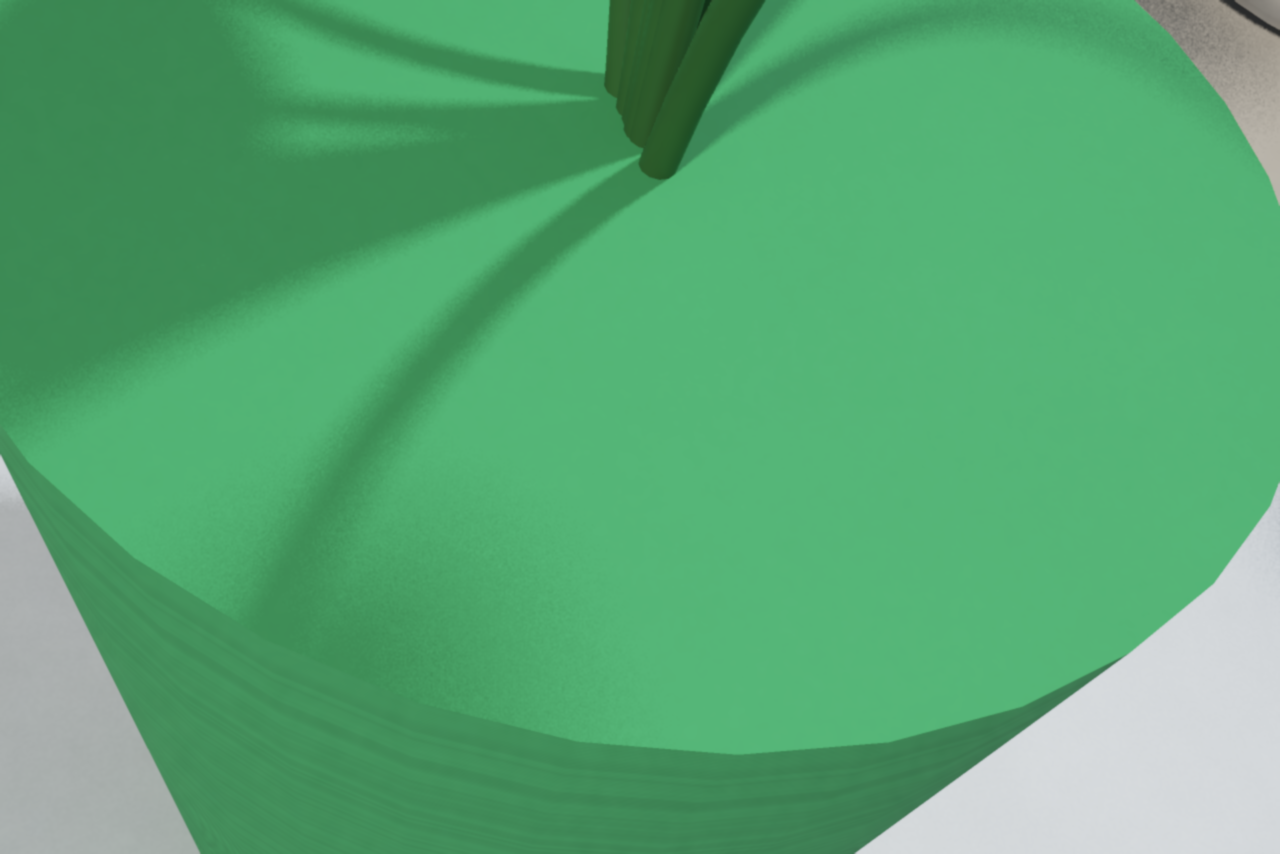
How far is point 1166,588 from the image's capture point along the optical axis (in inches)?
5.70

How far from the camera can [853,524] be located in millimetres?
143

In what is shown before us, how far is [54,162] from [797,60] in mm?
79

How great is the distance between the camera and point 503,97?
0.169 metres

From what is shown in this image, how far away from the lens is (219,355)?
0.463 ft

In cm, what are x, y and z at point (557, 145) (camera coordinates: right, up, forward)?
(-0.8, 2.8, 16.6)

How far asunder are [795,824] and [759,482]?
0.032m

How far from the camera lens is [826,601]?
137mm

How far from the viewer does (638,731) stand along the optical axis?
126 millimetres

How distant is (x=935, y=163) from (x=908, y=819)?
13.5cm

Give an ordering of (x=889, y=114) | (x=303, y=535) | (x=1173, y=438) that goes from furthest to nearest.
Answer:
(x=889, y=114), (x=1173, y=438), (x=303, y=535)

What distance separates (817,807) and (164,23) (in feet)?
0.328

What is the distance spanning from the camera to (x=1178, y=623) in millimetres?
309

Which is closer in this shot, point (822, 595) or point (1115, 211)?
point (822, 595)

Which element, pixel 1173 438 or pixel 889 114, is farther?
pixel 889 114

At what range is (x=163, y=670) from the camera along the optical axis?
0.151 metres

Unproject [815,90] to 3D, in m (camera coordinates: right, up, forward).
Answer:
(0.019, 0.037, 0.179)

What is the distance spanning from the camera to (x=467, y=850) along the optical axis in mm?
155

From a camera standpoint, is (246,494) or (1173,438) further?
(1173,438)

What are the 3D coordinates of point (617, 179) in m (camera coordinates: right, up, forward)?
(-0.002, 0.025, 0.164)

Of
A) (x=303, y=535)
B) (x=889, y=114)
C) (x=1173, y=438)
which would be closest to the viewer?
(x=303, y=535)

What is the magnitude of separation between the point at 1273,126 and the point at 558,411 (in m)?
0.324

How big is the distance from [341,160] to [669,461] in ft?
0.148
